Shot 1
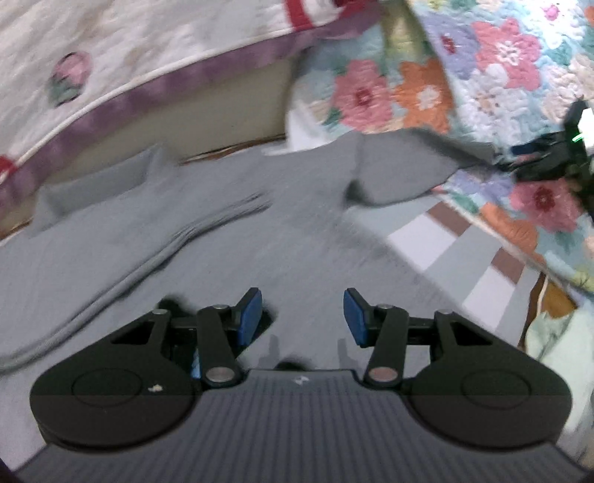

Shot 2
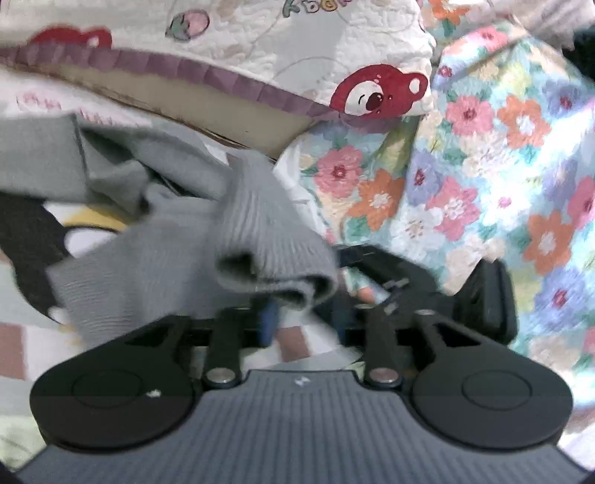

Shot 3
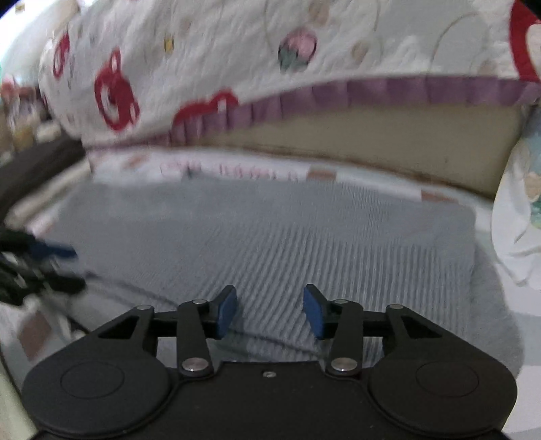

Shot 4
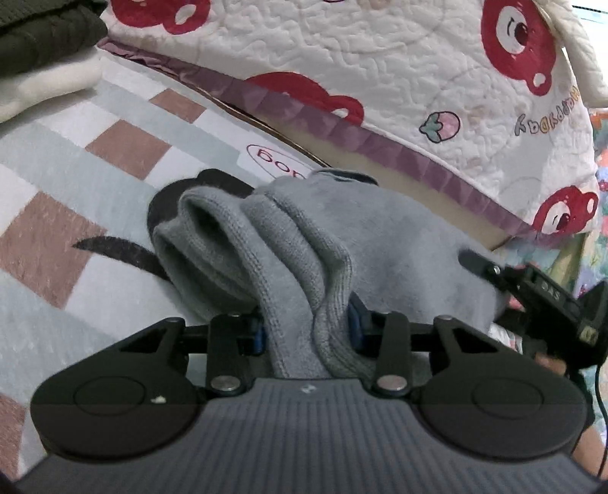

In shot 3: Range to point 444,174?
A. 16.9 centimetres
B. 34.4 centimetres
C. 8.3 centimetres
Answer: B. 34.4 centimetres
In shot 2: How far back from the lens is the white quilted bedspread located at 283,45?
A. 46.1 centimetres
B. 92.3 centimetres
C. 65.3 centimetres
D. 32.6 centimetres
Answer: A. 46.1 centimetres
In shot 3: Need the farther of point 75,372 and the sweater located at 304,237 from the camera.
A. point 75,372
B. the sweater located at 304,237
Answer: B. the sweater located at 304,237
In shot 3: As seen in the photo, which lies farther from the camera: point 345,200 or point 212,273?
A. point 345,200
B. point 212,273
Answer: A. point 345,200
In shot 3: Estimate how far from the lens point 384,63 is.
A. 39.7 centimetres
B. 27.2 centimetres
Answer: B. 27.2 centimetres
